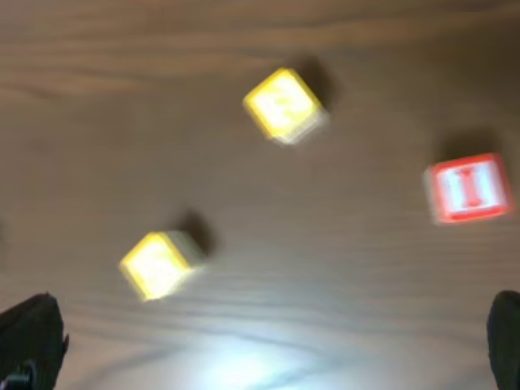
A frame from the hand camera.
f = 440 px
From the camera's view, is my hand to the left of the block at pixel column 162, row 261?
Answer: No.
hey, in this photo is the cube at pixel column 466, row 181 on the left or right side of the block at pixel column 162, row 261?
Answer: Right.
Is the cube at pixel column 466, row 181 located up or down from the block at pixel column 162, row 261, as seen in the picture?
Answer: Up.
